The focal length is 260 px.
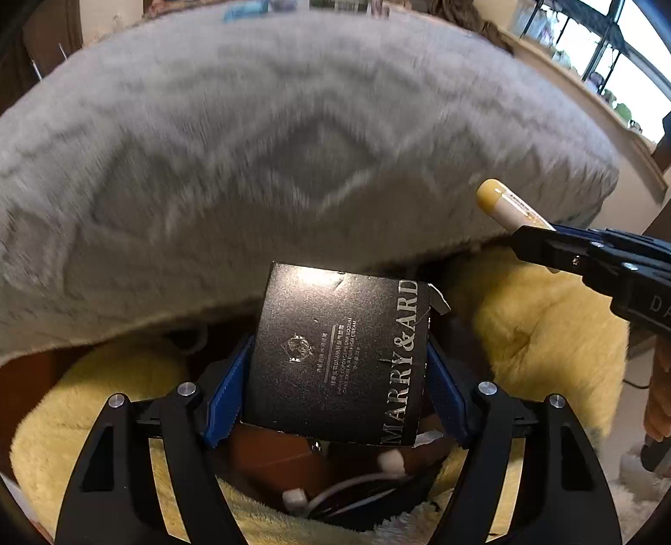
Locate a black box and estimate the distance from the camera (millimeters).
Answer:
(337,356), 96 millimeters

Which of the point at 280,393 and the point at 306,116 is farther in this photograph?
the point at 306,116

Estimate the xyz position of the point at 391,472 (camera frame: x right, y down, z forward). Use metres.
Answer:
(0.104, 0.376, 0.383)

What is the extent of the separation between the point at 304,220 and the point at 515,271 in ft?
1.237

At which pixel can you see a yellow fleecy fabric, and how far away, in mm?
[543,326], 284 mm

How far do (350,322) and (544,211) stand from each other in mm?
358

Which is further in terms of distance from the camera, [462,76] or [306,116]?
[462,76]

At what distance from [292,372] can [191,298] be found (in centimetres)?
12.6

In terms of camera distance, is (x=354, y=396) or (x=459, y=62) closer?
(x=354, y=396)

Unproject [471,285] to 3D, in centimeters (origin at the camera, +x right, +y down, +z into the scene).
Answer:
(24.2, 2.3, 42.5)

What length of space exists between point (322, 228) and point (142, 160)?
113mm

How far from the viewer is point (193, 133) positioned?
0.097 metres

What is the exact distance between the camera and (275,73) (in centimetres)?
10.0

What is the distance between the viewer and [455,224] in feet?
0.734

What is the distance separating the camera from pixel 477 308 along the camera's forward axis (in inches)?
15.96

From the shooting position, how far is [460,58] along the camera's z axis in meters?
0.144

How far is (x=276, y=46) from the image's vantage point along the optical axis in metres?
0.101

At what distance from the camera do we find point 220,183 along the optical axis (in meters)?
0.114

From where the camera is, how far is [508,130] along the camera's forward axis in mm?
156
